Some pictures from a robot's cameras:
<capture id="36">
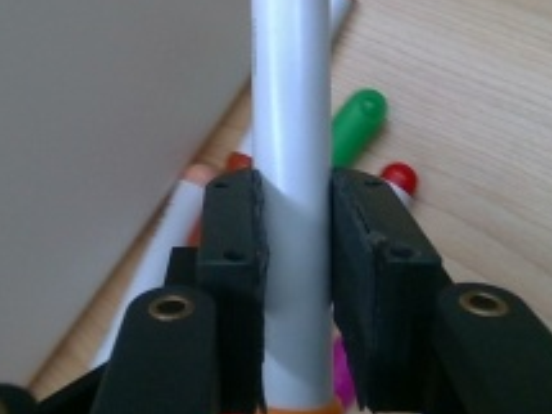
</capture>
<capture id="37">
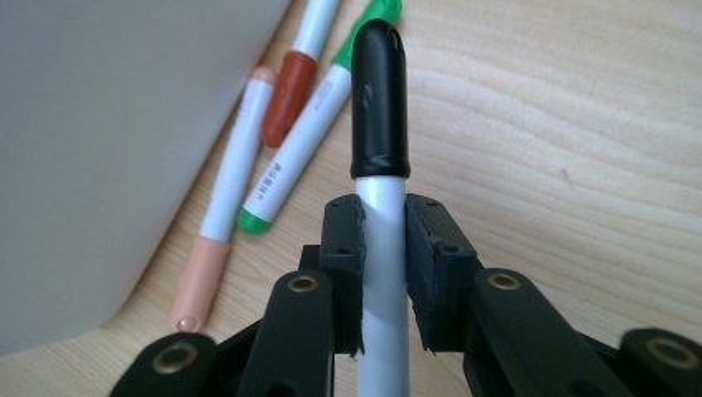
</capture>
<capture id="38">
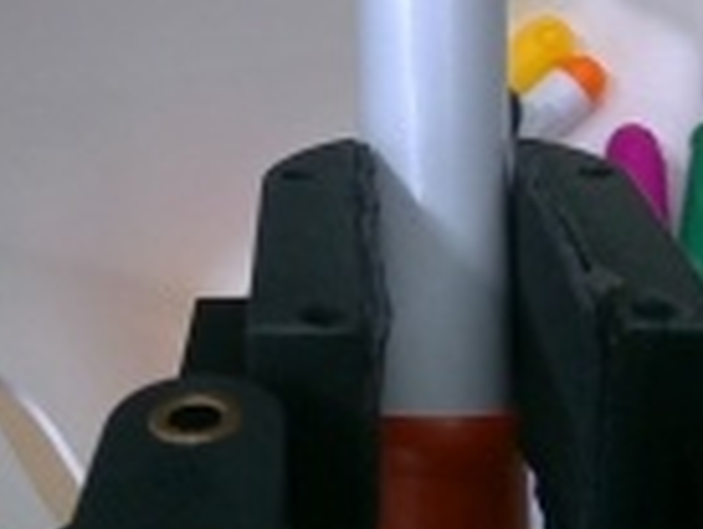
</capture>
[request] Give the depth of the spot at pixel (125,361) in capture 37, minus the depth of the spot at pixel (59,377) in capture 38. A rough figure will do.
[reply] -8 cm.
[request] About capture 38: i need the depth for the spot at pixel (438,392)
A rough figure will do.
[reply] 9 cm.
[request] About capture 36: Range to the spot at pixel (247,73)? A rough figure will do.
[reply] 22 cm.
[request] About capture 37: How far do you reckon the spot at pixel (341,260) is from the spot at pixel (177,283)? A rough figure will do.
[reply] 12 cm.
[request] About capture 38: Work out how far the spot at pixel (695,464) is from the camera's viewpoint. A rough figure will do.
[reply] 8 cm.
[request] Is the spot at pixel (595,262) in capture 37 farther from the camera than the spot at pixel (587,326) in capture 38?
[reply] Yes.
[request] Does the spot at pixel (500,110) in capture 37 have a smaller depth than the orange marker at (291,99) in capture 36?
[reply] No.
